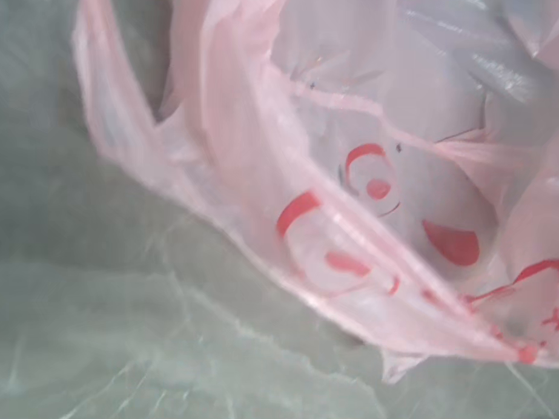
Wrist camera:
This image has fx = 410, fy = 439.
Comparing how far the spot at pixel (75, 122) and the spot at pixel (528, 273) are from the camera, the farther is the spot at pixel (528, 273).
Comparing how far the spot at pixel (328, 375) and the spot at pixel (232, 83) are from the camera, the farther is the spot at pixel (328, 375).
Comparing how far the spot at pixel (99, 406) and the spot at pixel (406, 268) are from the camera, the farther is the spot at pixel (406, 268).
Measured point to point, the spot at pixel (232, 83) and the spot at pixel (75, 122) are nine centimetres apart.
